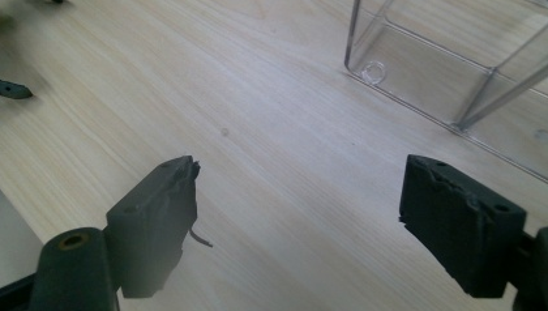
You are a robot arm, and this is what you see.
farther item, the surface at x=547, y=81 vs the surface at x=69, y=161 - the surface at x=69, y=161
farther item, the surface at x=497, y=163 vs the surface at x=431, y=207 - the surface at x=497, y=163
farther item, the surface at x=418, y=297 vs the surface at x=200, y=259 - the surface at x=200, y=259
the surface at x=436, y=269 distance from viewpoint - 16.0 cm
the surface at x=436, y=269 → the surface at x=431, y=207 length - 10.3 cm
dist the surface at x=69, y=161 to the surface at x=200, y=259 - 13.6 cm
